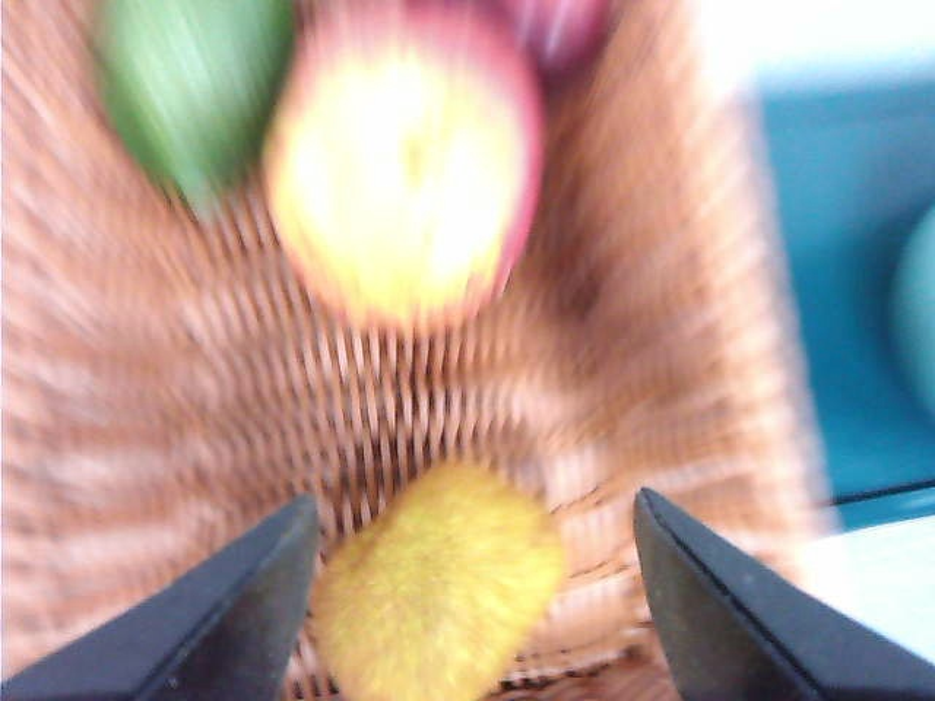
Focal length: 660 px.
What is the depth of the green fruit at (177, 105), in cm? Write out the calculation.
True size ≈ 4.6 cm
Endpoints: (105, 105), (272, 105)
Size in pixels = 272 - 105 = 167 px
Depth = focal length * true size / size in pixels = 660 * 4.6 / 167 = 18.2 cm
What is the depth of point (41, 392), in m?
0.167
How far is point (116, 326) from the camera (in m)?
0.187
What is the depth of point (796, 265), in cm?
24.9
